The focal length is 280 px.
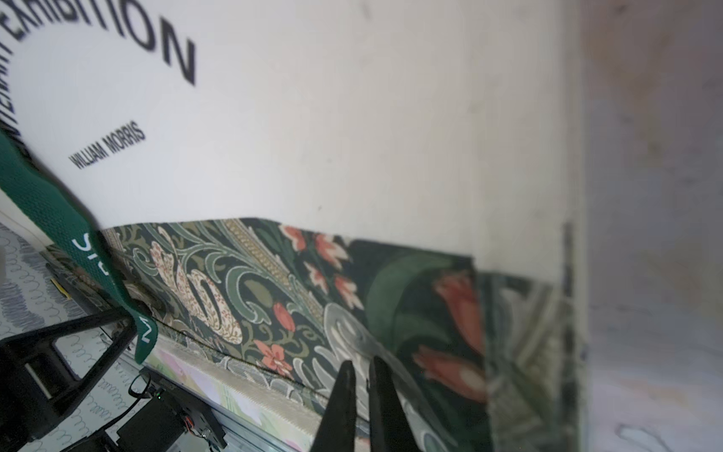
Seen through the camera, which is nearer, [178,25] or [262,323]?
[178,25]

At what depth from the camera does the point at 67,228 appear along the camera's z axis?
185 millimetres

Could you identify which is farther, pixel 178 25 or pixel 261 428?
pixel 261 428

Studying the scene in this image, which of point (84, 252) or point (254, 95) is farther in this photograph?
point (84, 252)

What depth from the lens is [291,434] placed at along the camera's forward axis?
0.24 meters

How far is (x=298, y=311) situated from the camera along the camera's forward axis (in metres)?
0.12

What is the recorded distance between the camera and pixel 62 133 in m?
0.12

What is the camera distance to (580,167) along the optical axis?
0.06 meters

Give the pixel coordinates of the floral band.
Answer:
(264, 299)

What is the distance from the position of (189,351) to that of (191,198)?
192 mm

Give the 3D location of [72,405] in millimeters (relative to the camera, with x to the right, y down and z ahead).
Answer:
(-206, 118, 206)

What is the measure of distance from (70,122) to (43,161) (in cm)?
7.6

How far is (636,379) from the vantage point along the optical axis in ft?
0.26

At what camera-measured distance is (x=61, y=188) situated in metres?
0.17

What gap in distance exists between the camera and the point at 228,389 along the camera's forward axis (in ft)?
0.91

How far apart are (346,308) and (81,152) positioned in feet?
0.42

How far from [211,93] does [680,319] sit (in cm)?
12.0

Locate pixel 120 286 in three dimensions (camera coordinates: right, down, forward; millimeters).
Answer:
(-178, 41, 210)
